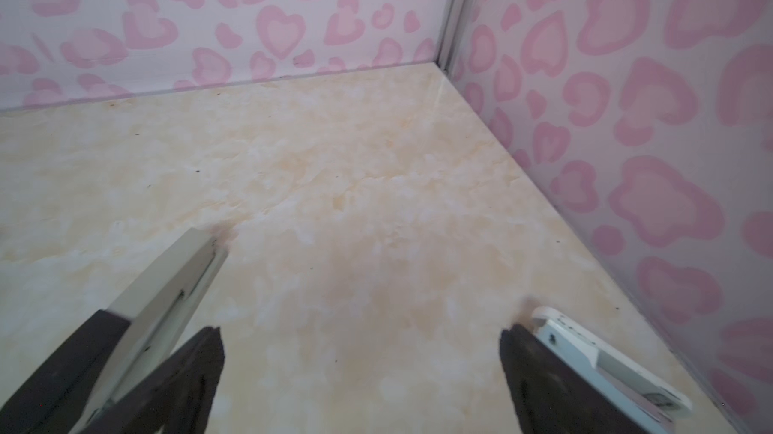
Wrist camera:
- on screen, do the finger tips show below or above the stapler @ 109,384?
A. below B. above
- B
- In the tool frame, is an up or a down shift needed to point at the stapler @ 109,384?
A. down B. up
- A
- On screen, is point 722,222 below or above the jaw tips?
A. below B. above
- B
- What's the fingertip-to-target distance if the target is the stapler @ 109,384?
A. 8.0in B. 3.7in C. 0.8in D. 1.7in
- A
